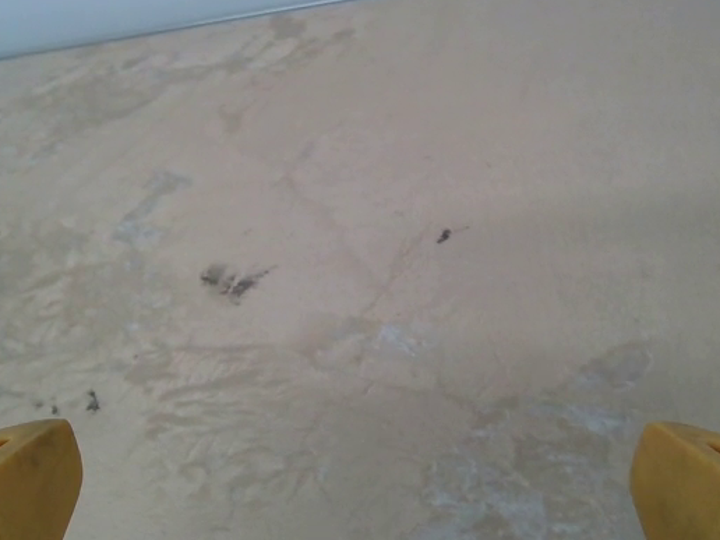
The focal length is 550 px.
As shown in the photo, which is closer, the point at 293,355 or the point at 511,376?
the point at 511,376

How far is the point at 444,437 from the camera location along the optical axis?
188mm

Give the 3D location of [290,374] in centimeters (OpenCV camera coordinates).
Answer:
(-2.7, 4.0, 21.4)

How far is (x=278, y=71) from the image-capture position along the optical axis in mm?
366

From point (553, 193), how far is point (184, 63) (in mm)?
292

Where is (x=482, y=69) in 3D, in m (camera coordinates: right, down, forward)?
(0.073, -0.120, 0.323)

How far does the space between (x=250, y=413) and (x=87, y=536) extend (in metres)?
0.067

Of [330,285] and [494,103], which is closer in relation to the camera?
[330,285]

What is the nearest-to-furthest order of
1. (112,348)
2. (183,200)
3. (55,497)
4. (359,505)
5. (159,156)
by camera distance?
(55,497) < (359,505) < (112,348) < (183,200) < (159,156)

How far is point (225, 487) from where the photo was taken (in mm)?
190

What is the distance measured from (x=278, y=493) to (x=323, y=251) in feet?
0.351

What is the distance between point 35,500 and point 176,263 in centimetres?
19.0

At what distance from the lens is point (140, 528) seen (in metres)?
0.187

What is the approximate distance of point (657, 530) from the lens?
0.294 feet

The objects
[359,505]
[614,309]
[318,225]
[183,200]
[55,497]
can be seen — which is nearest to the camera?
[55,497]

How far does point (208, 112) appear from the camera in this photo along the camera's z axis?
0.349 metres

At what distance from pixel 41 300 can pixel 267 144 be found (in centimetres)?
14.4

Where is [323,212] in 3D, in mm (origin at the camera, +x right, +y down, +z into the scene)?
(-18, -28, 269)

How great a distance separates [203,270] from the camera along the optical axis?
10.22 inches

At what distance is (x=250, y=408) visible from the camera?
208mm

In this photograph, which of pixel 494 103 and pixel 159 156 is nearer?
pixel 494 103

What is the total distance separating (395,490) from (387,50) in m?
0.279

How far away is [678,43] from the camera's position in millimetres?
303
